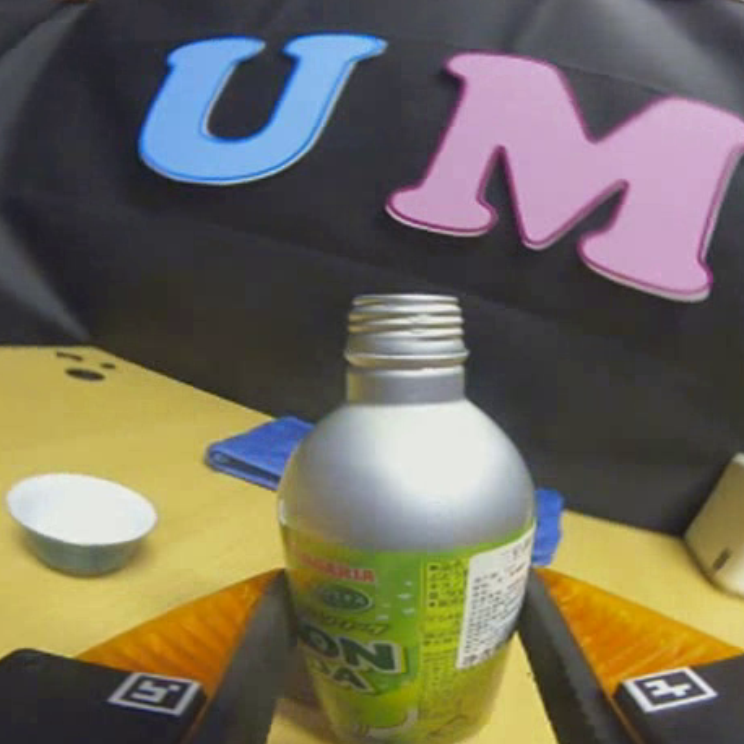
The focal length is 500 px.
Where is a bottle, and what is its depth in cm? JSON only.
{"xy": [405, 553], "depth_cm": 10.3}
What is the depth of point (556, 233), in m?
0.466
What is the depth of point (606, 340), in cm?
49.2
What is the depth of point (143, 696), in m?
0.064
